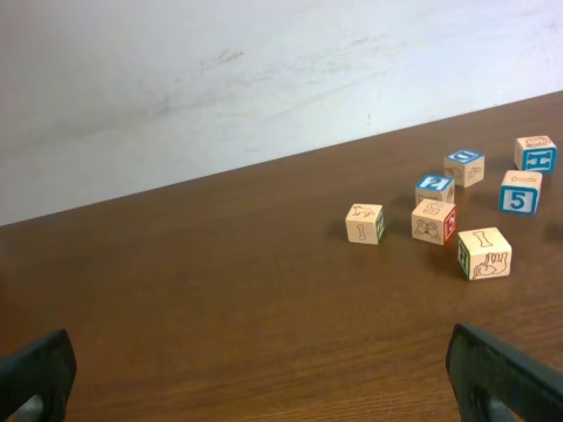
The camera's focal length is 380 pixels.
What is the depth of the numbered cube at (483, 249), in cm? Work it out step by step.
Actual size: about 4.1 cm
Edge pixels: (481, 228), (487, 277)
Apparent size = sqrt((487 - 481)^2 + (277 - 228)^2) = 49 px
Distance = focal length * actual size / apparent size = 380 * 4.1 / 49 = 31.8 cm
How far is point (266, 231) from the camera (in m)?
0.455
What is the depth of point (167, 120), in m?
0.590
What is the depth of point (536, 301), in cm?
28.4
